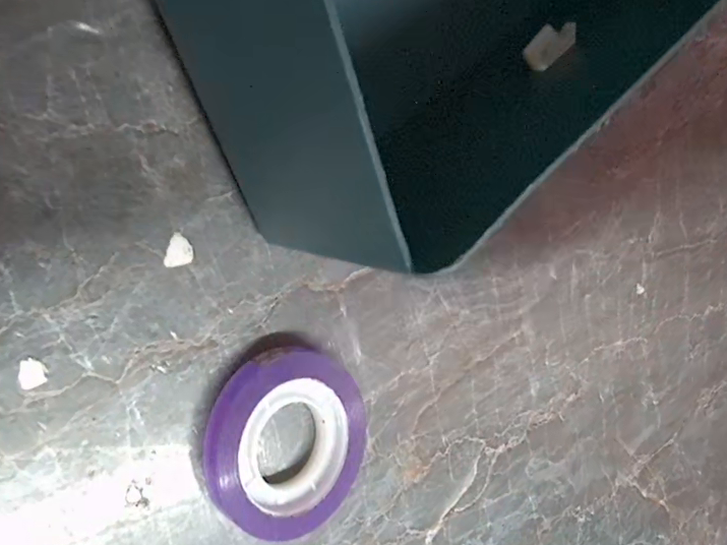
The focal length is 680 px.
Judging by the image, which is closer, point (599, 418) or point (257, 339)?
point (257, 339)

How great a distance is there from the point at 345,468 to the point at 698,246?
216 mm

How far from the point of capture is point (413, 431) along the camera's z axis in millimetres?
243

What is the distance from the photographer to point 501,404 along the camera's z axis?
273mm

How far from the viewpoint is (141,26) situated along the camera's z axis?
16.7cm

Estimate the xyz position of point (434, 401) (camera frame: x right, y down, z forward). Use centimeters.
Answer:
(2.3, 4.3, 24.8)

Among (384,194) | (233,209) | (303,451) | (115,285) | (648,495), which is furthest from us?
(648,495)

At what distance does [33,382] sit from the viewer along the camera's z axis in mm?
155

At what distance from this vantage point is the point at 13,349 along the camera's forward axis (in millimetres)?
151

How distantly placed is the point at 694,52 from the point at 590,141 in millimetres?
75

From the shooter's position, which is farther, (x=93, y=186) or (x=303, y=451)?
(x=303, y=451)

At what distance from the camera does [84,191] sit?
0.160 metres

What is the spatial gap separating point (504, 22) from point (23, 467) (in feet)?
0.655

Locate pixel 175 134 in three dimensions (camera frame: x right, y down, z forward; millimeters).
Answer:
(-50, -33, 175)

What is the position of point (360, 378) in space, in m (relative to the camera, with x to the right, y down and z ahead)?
(-0.003, 0.033, 0.225)

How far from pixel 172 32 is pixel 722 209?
28.6 centimetres

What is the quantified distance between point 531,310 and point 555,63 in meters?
0.095

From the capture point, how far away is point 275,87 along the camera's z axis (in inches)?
5.86

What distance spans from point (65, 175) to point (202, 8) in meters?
0.049

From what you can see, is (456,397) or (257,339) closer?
(257,339)

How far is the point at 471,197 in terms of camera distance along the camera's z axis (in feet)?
0.541

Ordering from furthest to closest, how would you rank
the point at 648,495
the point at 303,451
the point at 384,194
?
the point at 648,495 → the point at 303,451 → the point at 384,194

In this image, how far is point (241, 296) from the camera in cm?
19.3
